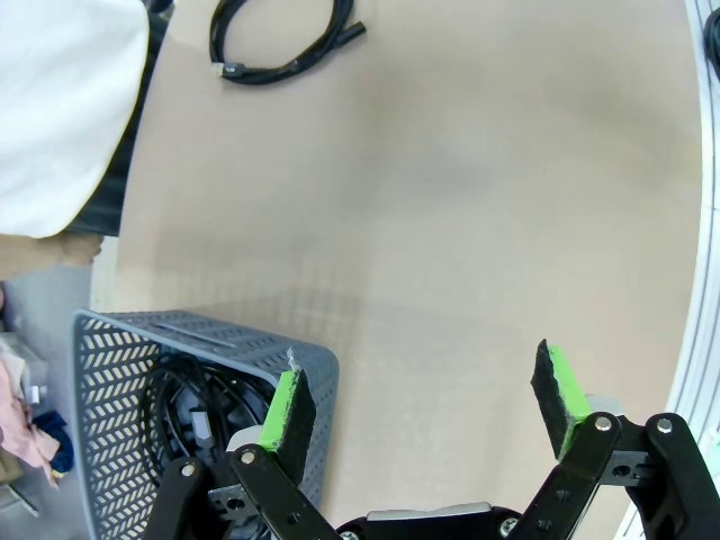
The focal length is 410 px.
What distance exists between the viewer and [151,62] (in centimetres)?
41.8

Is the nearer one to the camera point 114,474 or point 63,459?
point 114,474

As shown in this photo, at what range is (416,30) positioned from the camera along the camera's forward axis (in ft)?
1.09

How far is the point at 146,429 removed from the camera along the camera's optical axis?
1.254 feet

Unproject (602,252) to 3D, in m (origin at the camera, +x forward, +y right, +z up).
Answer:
(0.297, 0.199, 0.020)

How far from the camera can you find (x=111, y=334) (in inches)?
13.16

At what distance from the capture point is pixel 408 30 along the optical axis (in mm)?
333

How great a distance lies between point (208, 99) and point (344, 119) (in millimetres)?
161

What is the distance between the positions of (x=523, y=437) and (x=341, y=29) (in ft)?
1.34

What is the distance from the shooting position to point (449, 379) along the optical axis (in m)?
0.33

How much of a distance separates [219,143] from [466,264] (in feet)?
0.88

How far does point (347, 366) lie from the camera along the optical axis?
0.35 metres

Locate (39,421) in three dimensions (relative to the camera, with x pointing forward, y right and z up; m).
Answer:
(1.681, -1.814, -0.817)

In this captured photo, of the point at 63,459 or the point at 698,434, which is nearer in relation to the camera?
the point at 698,434

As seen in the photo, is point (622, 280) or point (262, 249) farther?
point (262, 249)

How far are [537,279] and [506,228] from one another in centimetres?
4.8

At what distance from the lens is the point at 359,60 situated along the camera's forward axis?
346 millimetres
